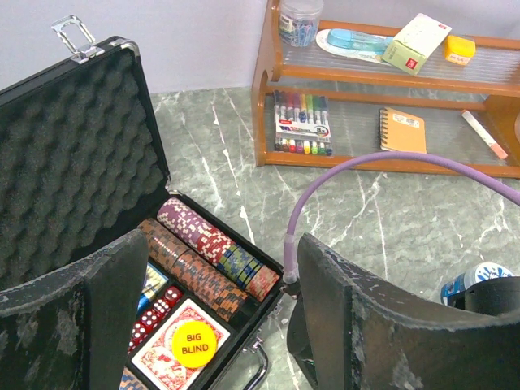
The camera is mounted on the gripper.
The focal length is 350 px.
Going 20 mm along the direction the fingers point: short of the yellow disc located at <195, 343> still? Yep.
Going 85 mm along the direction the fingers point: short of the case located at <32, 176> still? Yep.
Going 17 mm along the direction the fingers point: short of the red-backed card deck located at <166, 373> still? Nope.
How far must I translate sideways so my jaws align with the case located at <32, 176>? 18.9 cm left.
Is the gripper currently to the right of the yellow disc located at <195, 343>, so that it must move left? Yep.
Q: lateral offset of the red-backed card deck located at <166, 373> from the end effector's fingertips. 6.7 cm left.
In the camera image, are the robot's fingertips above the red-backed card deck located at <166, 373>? Yep.
